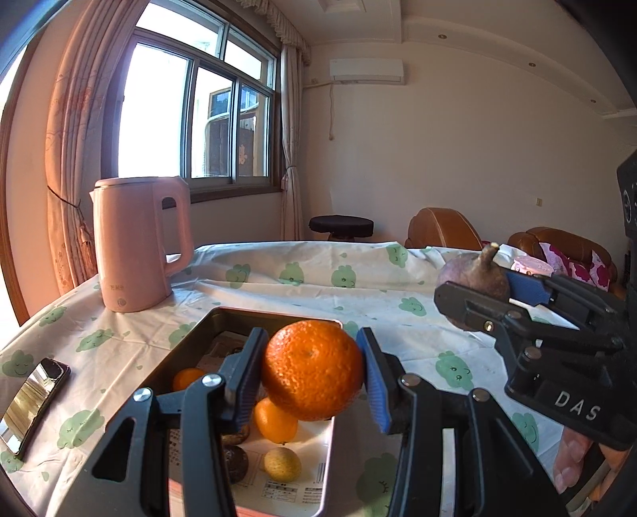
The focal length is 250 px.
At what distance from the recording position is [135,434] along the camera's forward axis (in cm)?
4.5

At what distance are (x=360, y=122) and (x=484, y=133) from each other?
137.6cm

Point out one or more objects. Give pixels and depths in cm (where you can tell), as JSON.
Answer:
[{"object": "dark brown fruit", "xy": [235, 463], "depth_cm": 11.5}, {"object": "pink kettle", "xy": [139, 243], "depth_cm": 31.2}, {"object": "phone", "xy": [32, 402]}, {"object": "yellowish fruit", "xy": [283, 463], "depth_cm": 12.0}, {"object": "stool", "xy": [340, 227], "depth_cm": 208.7}, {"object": "dark metal tray", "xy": [207, 330], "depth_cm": 25.2}]

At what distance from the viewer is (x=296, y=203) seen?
2.394 m

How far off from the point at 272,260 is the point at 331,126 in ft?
7.976

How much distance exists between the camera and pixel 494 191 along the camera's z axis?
195.4cm

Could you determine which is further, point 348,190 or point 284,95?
point 348,190

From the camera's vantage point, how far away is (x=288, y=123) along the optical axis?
202.3 centimetres

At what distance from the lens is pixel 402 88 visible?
1.898 m

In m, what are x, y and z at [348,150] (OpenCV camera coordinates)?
(0.392, -1.293, 2.337)

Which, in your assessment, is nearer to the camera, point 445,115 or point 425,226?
point 425,226

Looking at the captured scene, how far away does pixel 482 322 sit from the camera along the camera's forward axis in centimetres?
8.9

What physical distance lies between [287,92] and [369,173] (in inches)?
46.85

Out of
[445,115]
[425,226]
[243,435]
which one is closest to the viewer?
[243,435]

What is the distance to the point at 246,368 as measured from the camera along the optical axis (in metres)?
0.085

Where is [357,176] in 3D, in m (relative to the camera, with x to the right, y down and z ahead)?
(0.483, -1.010, 2.407)

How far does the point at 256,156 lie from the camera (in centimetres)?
208.7

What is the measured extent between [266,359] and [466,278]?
10.7 cm
